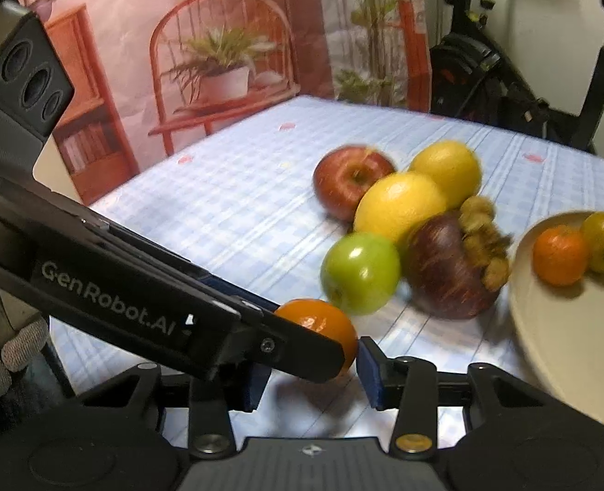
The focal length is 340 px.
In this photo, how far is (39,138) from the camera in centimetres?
13.3

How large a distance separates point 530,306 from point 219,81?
0.928 m

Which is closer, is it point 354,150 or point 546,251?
point 546,251

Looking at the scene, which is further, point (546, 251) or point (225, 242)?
point (225, 242)

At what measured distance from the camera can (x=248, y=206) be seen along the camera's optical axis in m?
0.329

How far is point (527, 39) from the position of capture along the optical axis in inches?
36.66

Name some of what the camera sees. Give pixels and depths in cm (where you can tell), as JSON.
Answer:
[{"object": "plate", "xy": [590, 348], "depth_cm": 13.8}, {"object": "exercise bike", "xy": [597, 92]}, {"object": "purple fruit", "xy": [448, 268], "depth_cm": 15.5}]

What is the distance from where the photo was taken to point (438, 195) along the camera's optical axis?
8.13 inches

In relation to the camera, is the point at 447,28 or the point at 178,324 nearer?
the point at 178,324

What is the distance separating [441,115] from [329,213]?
3.766ft

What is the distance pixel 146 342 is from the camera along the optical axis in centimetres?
7.1

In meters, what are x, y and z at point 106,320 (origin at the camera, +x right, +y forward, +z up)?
(-0.043, 0.066, -0.016)

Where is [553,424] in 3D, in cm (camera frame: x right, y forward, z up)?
(5.0, 4.9, -3.5)

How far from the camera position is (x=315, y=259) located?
0.248 m

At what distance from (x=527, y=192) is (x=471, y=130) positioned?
6.90 inches

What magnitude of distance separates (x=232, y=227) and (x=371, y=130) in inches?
9.89

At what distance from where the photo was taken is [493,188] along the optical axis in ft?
0.940

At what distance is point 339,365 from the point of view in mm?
127
